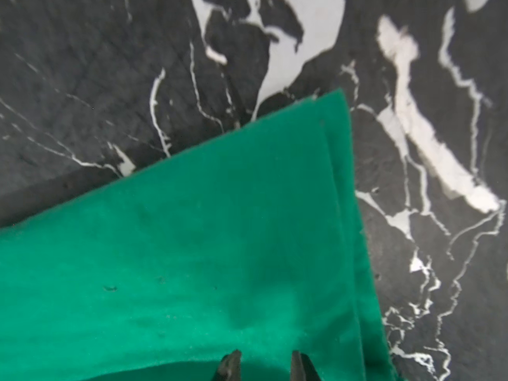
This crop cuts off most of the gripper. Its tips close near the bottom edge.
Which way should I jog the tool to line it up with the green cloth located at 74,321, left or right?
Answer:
Left.
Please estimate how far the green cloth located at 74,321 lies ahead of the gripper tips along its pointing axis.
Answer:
1.4 cm or so.
